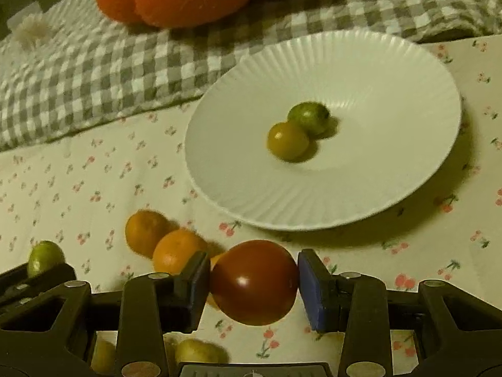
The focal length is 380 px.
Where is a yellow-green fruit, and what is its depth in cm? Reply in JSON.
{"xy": [287, 141], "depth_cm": 29.0}
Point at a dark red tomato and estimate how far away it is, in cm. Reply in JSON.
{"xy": [254, 282], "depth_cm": 12.3}
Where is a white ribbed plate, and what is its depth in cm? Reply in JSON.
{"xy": [383, 172], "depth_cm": 24.7}
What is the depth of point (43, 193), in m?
0.398
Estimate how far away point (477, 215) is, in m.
0.220
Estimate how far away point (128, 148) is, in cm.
39.2
